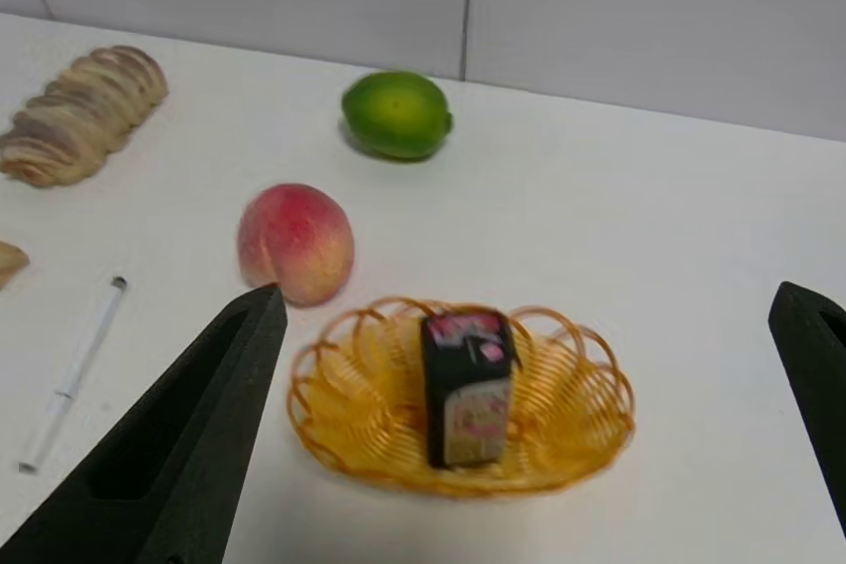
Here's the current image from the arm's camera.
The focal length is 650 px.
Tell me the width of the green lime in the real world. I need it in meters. 0.079 m
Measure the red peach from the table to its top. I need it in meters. 0.075 m
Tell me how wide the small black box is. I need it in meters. 0.040 m
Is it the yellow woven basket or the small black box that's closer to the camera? the small black box
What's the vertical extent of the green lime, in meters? 0.066 m
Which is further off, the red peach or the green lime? the green lime
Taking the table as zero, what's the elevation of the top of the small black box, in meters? 0.101 m
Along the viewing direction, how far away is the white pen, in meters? 0.378 m
